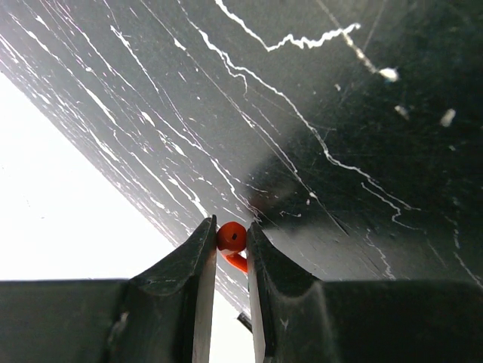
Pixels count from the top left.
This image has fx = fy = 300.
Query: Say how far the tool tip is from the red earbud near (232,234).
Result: Around 0.5 in to the red earbud near (232,234).
